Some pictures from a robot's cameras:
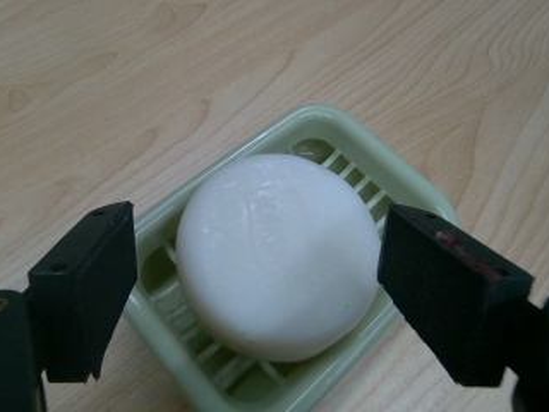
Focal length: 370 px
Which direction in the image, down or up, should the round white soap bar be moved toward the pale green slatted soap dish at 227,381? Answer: Down
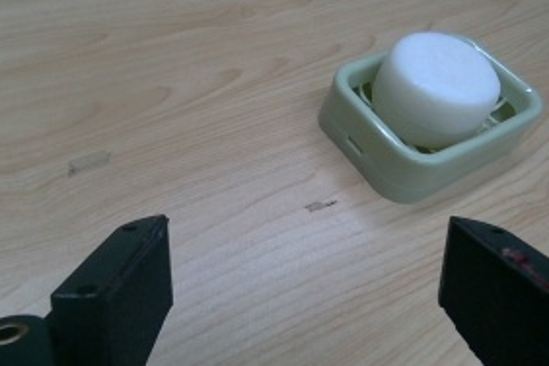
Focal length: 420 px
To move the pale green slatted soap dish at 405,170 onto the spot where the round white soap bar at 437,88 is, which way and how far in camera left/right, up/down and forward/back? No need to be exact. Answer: Right by 2 cm, up by 4 cm, back by 0 cm
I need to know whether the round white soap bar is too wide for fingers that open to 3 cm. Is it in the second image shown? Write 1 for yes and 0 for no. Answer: 1
